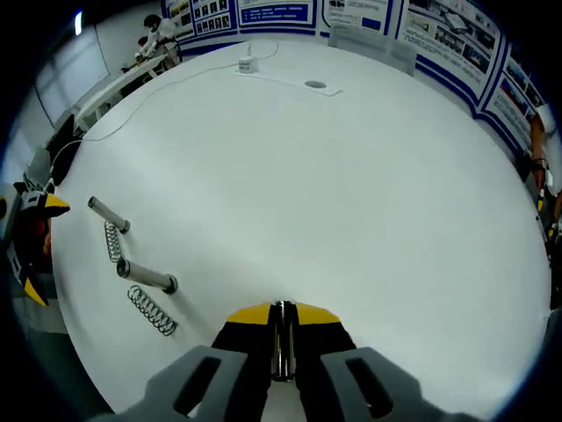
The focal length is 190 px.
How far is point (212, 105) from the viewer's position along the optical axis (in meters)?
0.25

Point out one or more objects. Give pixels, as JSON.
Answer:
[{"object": "pin", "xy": [281, 338]}]

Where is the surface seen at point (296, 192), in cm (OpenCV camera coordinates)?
(1.1, -2.3, 16.6)

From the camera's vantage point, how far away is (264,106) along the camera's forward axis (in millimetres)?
239

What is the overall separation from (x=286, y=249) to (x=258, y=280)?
0.03 meters

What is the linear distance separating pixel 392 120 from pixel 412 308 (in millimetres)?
278

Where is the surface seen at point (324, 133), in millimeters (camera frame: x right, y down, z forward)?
(49, -104, 208)

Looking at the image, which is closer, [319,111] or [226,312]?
[226,312]

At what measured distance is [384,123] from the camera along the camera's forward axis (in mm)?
230

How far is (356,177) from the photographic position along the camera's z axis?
0.577 feet

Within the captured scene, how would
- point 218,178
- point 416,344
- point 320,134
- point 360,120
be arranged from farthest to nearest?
1. point 360,120
2. point 320,134
3. point 218,178
4. point 416,344

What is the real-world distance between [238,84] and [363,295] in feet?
1.28

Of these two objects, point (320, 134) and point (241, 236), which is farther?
point (320, 134)

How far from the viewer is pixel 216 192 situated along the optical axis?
0.17 m

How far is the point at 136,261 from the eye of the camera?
13.2 centimetres

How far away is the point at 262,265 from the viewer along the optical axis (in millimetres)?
135

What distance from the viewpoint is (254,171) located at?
0.582 ft

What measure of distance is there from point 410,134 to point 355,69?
319 mm
